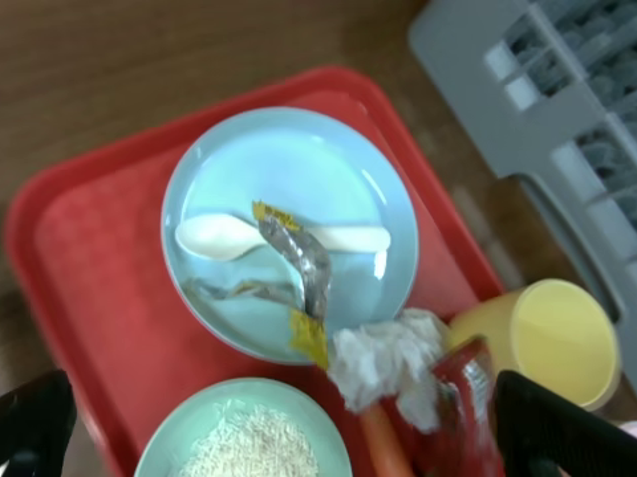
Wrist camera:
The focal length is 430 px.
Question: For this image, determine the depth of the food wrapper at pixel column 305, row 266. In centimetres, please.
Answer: About 27.5 cm from the camera.

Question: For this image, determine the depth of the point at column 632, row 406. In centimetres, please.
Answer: About 38.0 cm from the camera.

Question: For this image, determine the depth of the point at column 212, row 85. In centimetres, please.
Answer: About 33.6 cm from the camera.

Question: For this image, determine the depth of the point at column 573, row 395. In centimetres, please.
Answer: About 26.1 cm from the camera.

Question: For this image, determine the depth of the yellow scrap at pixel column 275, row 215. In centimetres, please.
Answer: About 29.5 cm from the camera.

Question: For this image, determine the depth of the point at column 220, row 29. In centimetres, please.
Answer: About 35.2 cm from the camera.

